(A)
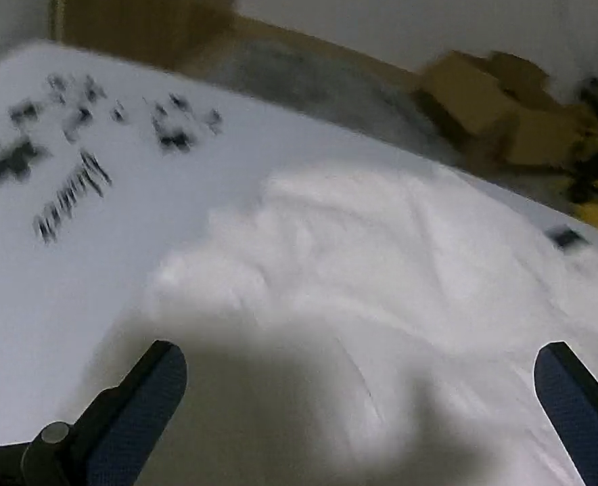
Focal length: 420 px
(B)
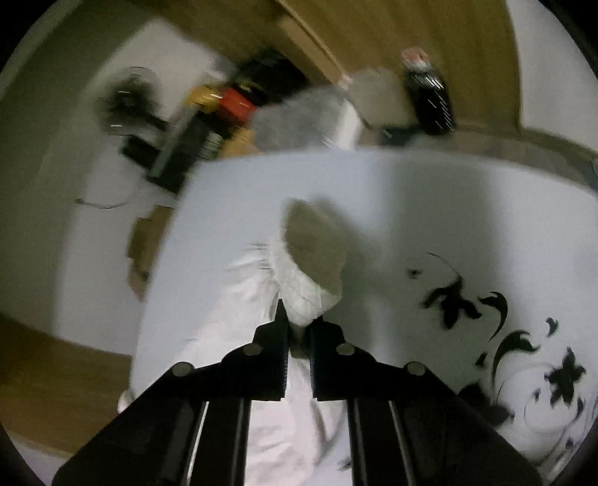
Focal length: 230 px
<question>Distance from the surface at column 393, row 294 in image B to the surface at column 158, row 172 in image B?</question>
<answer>~52.1 in</answer>
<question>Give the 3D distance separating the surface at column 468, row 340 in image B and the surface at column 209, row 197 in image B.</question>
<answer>Roughly 15.2 in in a straight line.</answer>
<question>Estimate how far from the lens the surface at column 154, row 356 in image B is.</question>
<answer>Maybe 12.0 in.</answer>
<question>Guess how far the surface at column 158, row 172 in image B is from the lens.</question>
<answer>41.0 in or so.</answer>
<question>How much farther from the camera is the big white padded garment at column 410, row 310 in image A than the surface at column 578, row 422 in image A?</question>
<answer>Around 7.2 in, I think.</answer>
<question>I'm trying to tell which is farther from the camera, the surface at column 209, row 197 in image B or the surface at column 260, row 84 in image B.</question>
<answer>The surface at column 260, row 84 in image B is the farther one.</answer>
